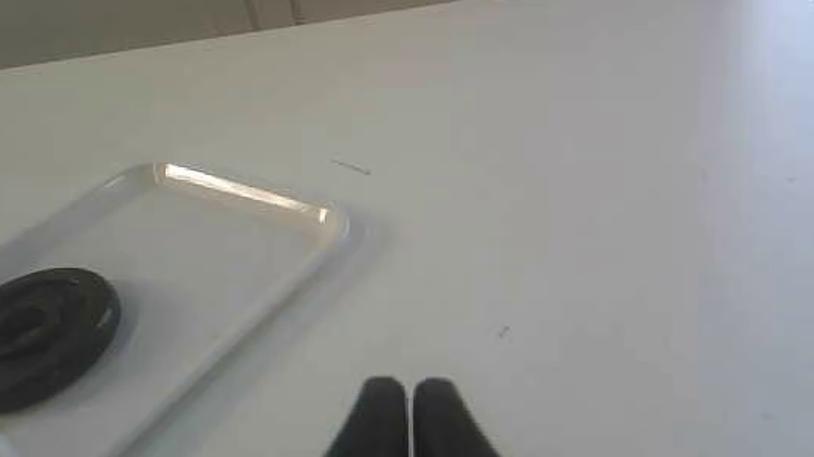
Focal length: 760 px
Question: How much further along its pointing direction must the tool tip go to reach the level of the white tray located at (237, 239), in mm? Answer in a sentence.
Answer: Along the tool axis, the white tray located at (237, 239) sits beyond the tool tip by 307 mm.

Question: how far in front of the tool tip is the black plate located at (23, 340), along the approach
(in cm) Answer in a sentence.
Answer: Counting only the direction the gripper points, the black plate located at (23, 340) is ahead of the jaw tips by 23.0 cm.

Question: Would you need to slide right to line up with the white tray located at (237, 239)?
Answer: nope

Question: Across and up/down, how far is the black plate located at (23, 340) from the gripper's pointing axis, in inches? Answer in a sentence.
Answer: In gripper coordinates, pointing the fingers straight at the black plate located at (23, 340) calls for a shift of 7.0 in left and 4.2 in down.

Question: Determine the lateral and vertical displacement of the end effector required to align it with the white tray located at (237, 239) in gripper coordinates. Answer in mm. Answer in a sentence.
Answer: Aligning the claw with the white tray located at (237, 239) in the gripper's own frame takes 89 mm left and 84 mm down.

